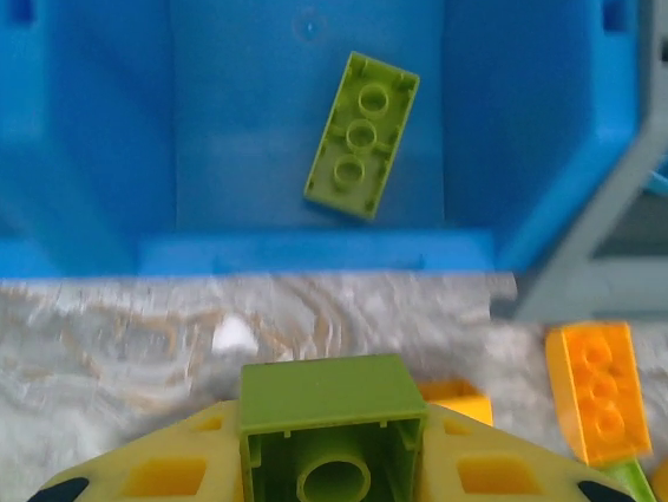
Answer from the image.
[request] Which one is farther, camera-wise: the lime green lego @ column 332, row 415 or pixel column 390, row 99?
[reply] Of the lime green lego @ column 332, row 415 and pixel column 390, row 99, the camera is farther from pixel column 390, row 99.
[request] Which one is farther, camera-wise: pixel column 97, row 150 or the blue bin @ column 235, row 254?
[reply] Of pixel column 97, row 150 and the blue bin @ column 235, row 254, the camera is farther from the blue bin @ column 235, row 254.
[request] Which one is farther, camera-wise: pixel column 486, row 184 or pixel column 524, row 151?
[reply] Of pixel column 486, row 184 and pixel column 524, row 151, the camera is farther from pixel column 486, row 184.
